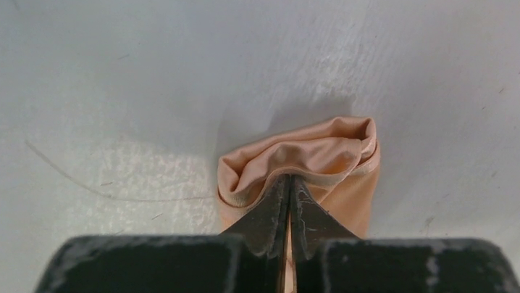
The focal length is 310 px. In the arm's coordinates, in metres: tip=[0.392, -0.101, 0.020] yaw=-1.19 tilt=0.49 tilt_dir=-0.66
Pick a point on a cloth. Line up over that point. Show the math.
Cloth: at (327, 151)
Spot straight below the gripper: (280, 169)
Offset right in the picture ≈ 0.017 m
Offset up in the picture ≈ 0.016 m
Picture right, in the arm's axes = (cos(yaw), sin(yaw)) = (cos(-1.19), sin(-1.19)) = (0.372, -0.928)
Picture up, in the arm's axes = (-sin(yaw), cos(yaw)) = (0.928, 0.372)
Move = offset right × picture right + offset up × picture up = 0.017 × (0.372, -0.928) + 0.016 × (0.928, 0.372) = (0.021, -0.010) m
Goal = tip + move = (0.392, -0.101) + (0.021, -0.010) = (0.413, -0.111) m
Length of the move = √(0.021² + (-0.010)²) = 0.023 m
Lined up already (within 0.02 m)? 0.023 ≥ 0.02, so no
